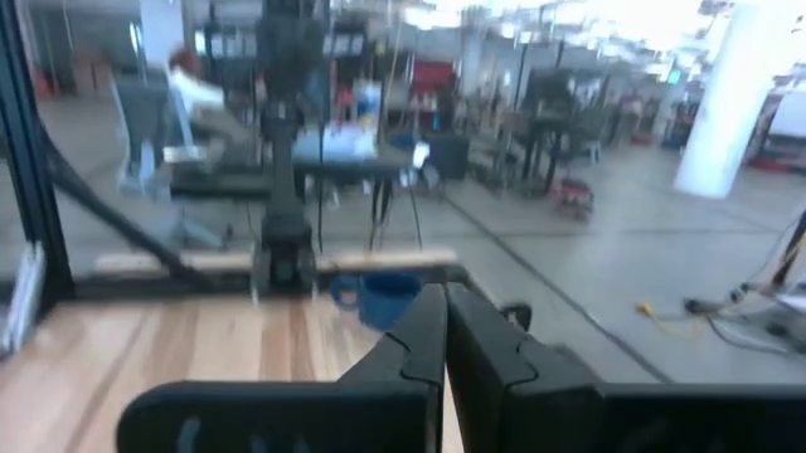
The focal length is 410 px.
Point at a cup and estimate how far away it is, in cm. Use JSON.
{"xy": [387, 290], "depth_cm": 69.2}
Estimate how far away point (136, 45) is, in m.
3.555
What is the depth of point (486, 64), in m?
4.391
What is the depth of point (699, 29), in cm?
464.0
